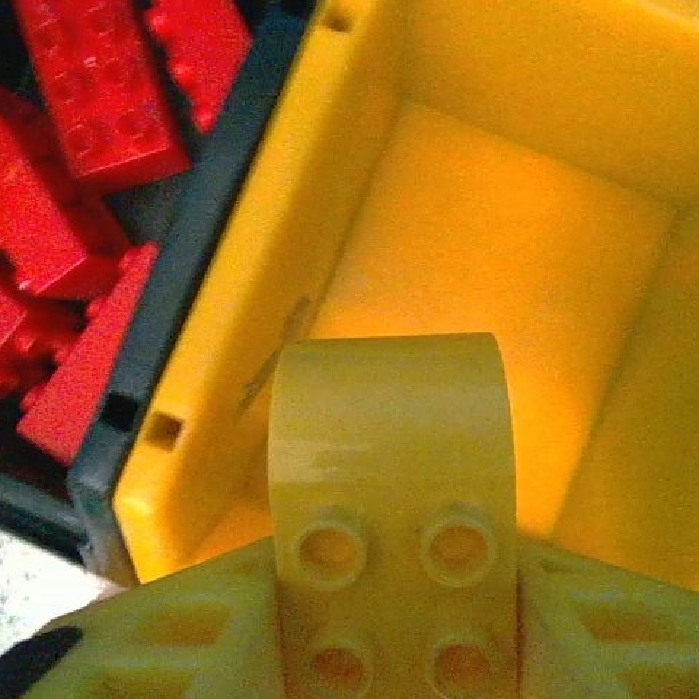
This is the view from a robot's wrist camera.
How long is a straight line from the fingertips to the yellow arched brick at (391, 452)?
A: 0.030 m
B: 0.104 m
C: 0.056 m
A: 0.030 m
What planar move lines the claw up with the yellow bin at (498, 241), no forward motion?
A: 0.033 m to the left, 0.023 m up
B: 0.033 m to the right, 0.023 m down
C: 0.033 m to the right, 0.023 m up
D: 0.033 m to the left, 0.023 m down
C: 0.033 m to the right, 0.023 m up
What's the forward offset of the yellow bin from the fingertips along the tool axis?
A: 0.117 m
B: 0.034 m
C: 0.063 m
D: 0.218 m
A: 0.117 m
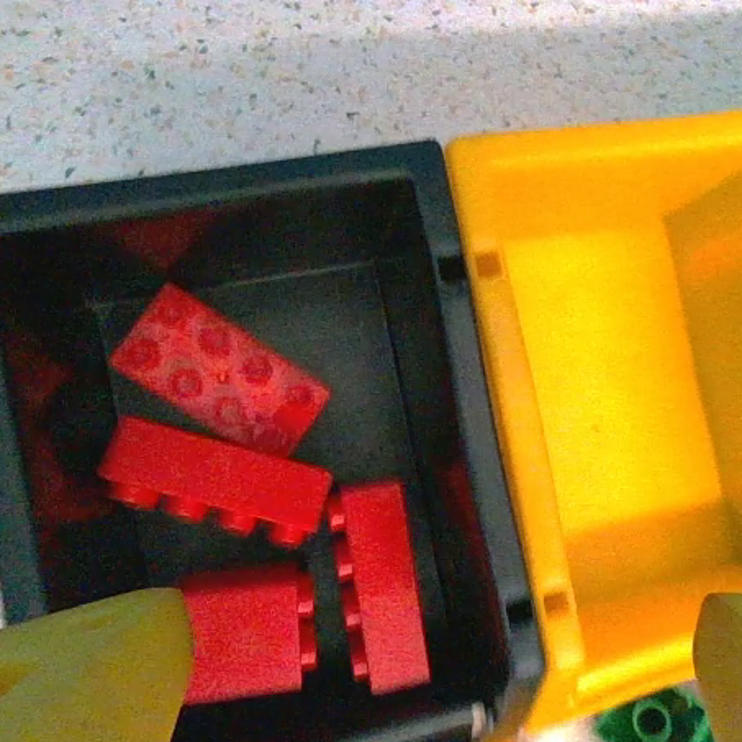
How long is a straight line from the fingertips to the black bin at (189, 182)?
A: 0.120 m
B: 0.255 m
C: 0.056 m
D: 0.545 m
A: 0.120 m
